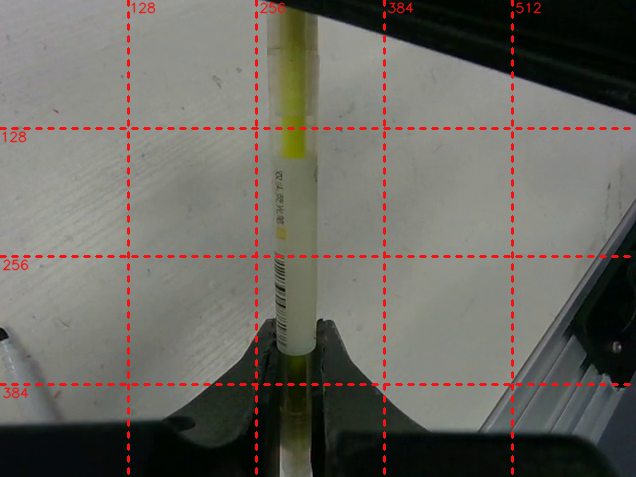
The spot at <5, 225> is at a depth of 20 centimeters.
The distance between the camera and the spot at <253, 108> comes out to 26 centimeters.
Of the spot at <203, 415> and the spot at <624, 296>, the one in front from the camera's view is the spot at <203, 415>.
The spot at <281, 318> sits 11 centimeters from the camera.
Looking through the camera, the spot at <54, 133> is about 21 centimeters away.
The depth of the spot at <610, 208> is 39 centimeters.
